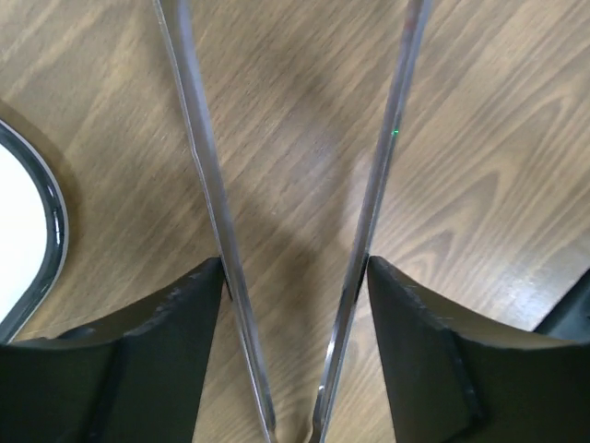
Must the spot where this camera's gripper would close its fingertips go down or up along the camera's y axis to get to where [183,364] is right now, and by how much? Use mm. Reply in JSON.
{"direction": "down", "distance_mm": 22}

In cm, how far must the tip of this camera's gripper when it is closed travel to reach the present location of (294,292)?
2.1

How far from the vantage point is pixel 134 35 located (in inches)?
5.59

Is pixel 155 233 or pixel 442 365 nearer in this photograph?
pixel 442 365

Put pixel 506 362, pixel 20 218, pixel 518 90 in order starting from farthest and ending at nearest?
1. pixel 518 90
2. pixel 20 218
3. pixel 506 362

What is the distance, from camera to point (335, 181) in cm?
16.0

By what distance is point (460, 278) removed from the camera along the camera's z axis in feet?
0.571

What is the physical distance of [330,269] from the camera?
0.166 metres

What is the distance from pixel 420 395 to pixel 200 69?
13.9 centimetres

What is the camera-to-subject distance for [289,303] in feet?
0.545

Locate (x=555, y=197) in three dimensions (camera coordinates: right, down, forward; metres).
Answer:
(0.125, -0.013, 0.174)

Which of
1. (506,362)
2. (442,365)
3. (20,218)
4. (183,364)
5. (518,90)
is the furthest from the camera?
(518,90)

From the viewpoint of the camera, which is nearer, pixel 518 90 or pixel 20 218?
pixel 20 218

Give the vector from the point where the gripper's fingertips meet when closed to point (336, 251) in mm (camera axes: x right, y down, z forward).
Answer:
(19, -5, 16)

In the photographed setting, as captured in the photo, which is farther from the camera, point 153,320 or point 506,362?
point 153,320

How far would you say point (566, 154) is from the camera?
0.561 ft

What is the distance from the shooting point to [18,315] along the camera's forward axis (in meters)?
0.137

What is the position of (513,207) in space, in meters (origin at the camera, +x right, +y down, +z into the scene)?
(0.104, -0.008, 0.172)

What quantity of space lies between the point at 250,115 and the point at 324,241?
6.3 centimetres

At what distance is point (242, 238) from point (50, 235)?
0.073m

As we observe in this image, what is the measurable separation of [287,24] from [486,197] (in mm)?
119

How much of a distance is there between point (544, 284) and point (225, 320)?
0.521 ft

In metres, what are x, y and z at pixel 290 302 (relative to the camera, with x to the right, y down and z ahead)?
(-0.003, 0.036, 0.166)

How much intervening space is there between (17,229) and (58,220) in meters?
0.024

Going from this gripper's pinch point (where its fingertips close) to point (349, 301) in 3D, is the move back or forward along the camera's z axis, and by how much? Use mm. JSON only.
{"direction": "forward", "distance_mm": 20}

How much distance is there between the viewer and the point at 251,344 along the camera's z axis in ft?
0.548

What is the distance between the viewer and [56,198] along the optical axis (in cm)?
13.4
